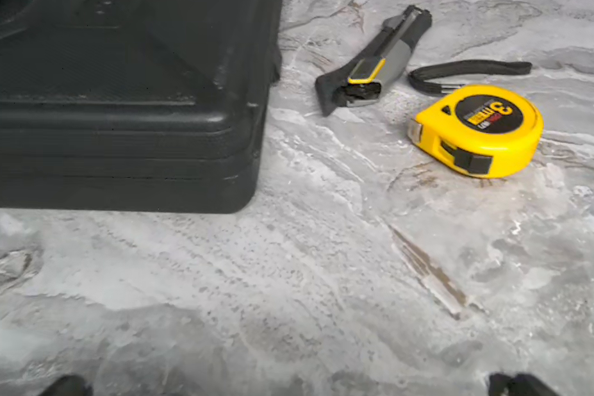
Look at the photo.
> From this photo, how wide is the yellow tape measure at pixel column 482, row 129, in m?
0.057 metres
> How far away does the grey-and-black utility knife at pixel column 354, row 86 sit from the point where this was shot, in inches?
10.9 inches
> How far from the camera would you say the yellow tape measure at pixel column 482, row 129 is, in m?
0.230 metres
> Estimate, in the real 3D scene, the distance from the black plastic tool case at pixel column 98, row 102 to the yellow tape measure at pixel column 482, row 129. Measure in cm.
19.2 centimetres
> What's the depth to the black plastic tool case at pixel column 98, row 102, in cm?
19.6 centimetres
